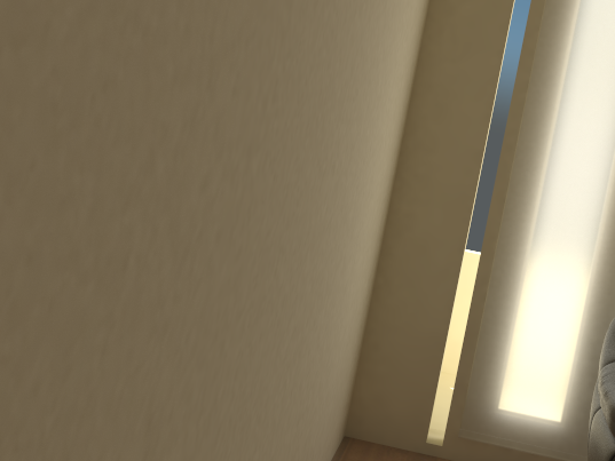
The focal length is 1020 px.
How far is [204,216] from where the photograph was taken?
5.19ft

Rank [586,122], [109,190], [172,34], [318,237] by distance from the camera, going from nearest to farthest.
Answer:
1. [109,190]
2. [172,34]
3. [318,237]
4. [586,122]

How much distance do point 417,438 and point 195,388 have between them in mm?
2785

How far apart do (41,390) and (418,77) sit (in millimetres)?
3312

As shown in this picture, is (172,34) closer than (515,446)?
Yes

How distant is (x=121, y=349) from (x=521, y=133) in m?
3.09

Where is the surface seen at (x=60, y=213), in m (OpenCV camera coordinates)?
(-0.25, -0.02, 1.06)

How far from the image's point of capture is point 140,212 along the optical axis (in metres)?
1.30

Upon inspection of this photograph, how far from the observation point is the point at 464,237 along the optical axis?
4.27 meters

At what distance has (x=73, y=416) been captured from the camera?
1.23 metres

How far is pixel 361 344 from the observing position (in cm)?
436

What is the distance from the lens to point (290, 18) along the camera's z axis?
184 centimetres

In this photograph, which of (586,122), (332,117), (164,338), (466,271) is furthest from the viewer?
(466,271)

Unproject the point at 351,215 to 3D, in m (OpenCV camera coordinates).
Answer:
(0.14, -0.05, 3.20)

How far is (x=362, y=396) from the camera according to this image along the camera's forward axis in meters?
4.42

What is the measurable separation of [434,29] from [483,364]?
1432mm

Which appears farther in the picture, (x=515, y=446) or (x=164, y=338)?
(x=515, y=446)

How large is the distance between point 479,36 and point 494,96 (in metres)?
0.26

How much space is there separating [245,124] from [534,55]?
272 centimetres

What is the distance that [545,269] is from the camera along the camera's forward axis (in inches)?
165

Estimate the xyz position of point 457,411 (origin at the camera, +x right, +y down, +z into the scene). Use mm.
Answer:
(639, 767, 4344)

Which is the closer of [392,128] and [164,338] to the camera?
[164,338]

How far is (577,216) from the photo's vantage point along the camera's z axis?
416cm
